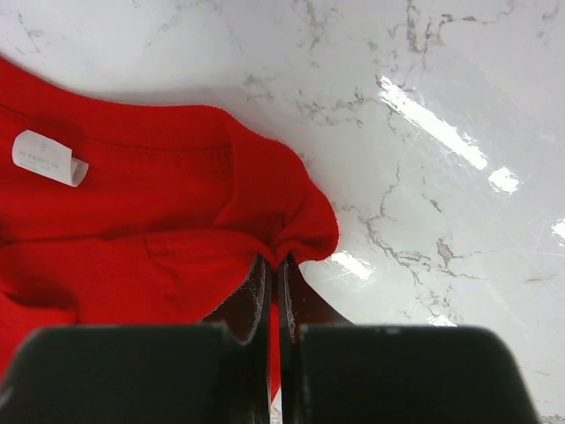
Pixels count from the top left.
Q1. From the camera's point of view, is the surface at (465, 267) or the surface at (128, 23) farther away?
A1. The surface at (465, 267) is more distant.

Q2. How far does the surface at (465, 267) sit from the surface at (156, 163)? Roughly is fine.
A2. approx 134mm

Q3. Quick one: depth of the surface at (156, 163)? Roughly is fine.
A3. Depth: 139mm.

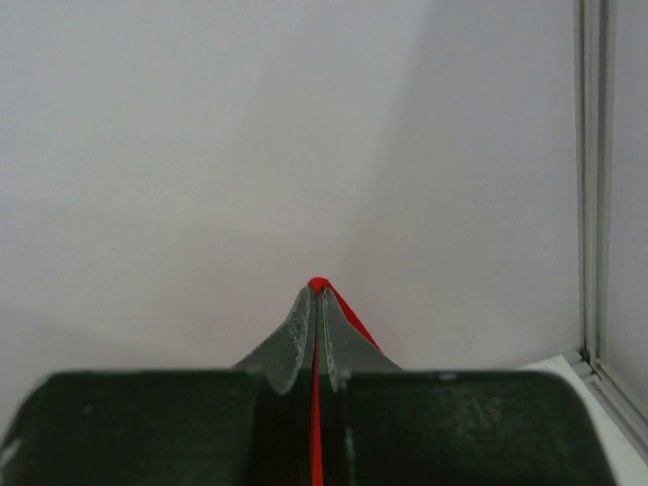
Q4. From the camera's point of view, is the surface at (555, 36) or the surface at (472, 341) farther away?
A4. The surface at (472, 341) is more distant.

Q5. How far does the surface at (611, 51) sit from the surface at (96, 160)? Roughly is fine.
A5. approx 632mm

Q6. Quick one: depth of the surface at (580, 167)? Roughly is fine.
A6. Depth: 550mm.

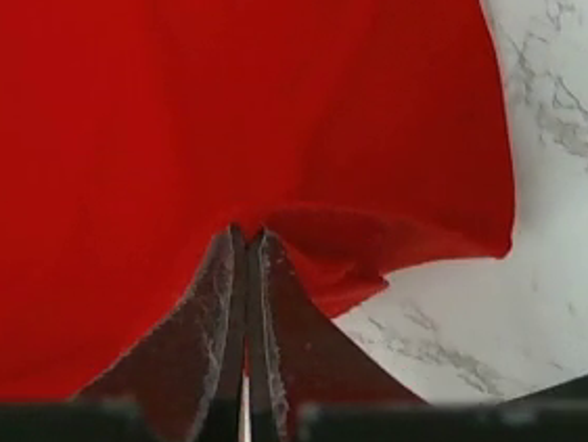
Q7. From the camera's point of view, is the surface at (561, 149) or the surface at (97, 26) farther away?
A7. The surface at (97, 26) is more distant.

Q8. How far does the surface at (36, 202) sit from the surface at (193, 260)? Roughly is fine.
A8. approx 94mm

Q9. Quick one: depth of the surface at (193, 260)? Roughly is fine.
A9. Depth: 384mm.

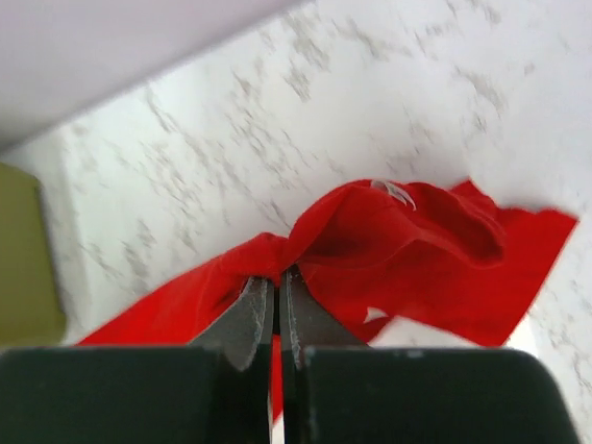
Q10. From the camera's point of view, is the surface at (181, 221) or the surface at (411, 99) farther away?
A10. The surface at (181, 221) is more distant.

Q11. How far does the surface at (437, 23) sit from the surface at (223, 123)? Roughly is fine.
A11. approx 308mm

Q12. Quick one: depth of the surface at (3, 287)? Roughly is fine.
A12. Depth: 581mm.

